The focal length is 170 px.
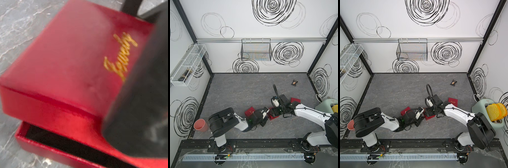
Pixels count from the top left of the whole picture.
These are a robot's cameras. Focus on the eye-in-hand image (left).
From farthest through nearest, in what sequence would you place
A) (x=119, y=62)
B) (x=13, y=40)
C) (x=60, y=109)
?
1. (x=13, y=40)
2. (x=119, y=62)
3. (x=60, y=109)

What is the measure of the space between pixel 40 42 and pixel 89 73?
2.6 centimetres

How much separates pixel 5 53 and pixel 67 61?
0.10 m

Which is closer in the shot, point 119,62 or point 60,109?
point 60,109

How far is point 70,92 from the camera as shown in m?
0.06

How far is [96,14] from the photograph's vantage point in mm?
102

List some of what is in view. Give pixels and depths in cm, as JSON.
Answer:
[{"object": "jewelry box", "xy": [94, 167], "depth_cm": 8.6}]

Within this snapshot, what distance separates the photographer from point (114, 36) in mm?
92

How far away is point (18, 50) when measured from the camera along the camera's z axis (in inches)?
5.74

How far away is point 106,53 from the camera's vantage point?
0.08m

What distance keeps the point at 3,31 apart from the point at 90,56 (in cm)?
11.4

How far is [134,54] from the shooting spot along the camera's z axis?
0.09 meters

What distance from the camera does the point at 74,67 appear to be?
2.72 inches

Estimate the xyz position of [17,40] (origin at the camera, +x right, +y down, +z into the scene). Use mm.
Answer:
(-62, -38, 151)

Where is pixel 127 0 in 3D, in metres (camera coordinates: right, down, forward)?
(0.027, -0.049, 0.109)

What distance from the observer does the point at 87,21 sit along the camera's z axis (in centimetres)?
9.5

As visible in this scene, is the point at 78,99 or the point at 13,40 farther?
the point at 13,40
